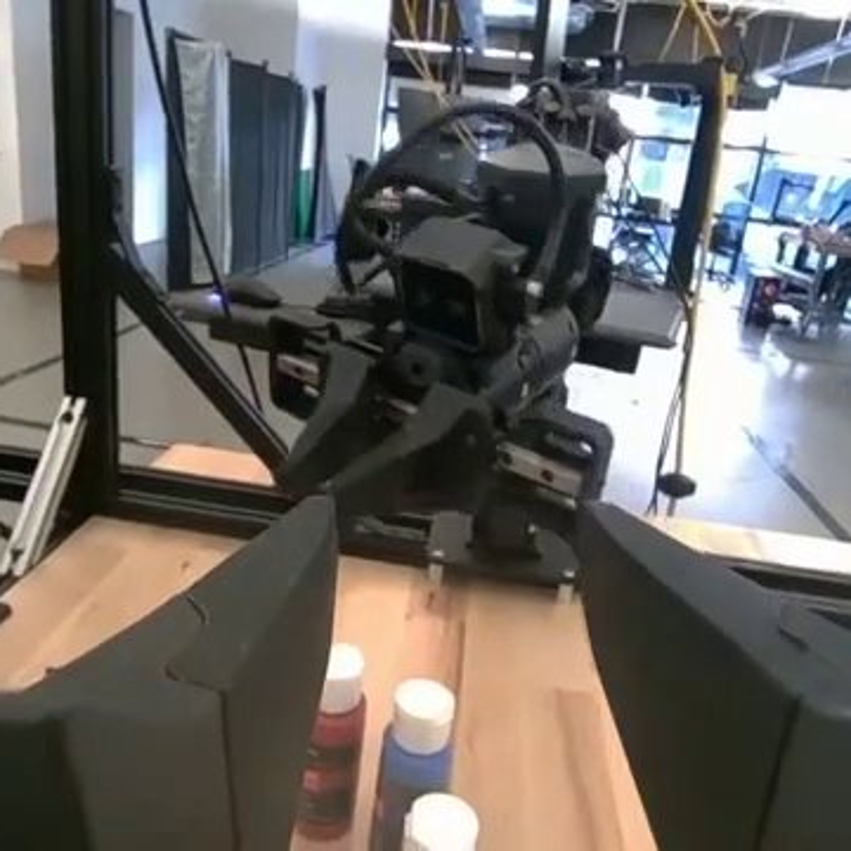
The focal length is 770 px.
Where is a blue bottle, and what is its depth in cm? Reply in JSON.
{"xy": [419, 731], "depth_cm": 33.7}
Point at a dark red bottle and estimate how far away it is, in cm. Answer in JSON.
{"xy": [332, 778], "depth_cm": 37.4}
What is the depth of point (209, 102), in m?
5.074
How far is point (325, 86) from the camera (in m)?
5.460
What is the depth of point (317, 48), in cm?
539.6
